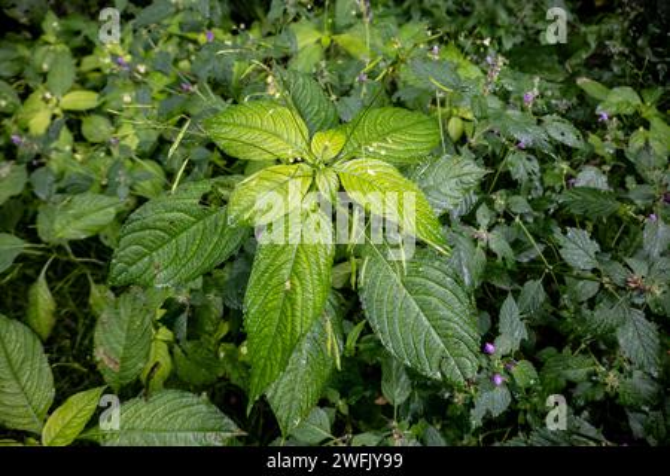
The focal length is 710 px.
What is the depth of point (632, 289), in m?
0.567
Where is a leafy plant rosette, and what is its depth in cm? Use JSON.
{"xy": [307, 258], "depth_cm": 43.5}
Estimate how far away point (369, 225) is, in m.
0.490
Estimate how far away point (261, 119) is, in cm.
47.3
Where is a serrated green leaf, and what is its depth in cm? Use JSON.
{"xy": [285, 298], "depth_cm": 42.6}
